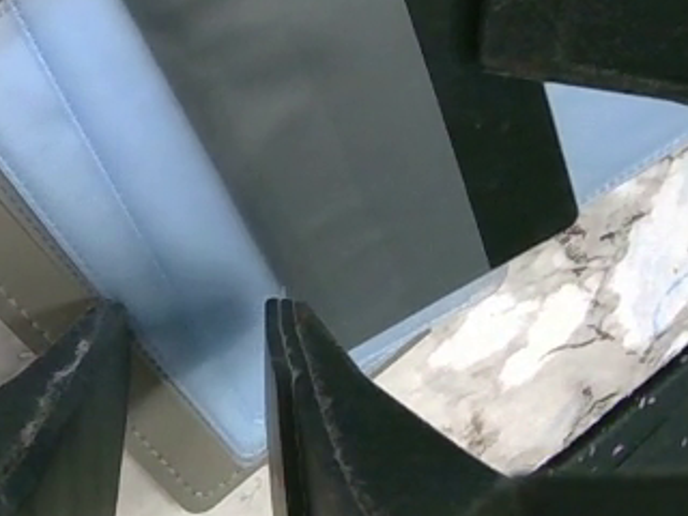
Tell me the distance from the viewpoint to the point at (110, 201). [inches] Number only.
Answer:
5.5
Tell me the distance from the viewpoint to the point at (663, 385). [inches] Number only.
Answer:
9.6
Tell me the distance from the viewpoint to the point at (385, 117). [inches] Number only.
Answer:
6.0
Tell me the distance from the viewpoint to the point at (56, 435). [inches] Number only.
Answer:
3.4
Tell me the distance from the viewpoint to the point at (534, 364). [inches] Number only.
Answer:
8.4
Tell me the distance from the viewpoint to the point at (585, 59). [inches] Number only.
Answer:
5.5
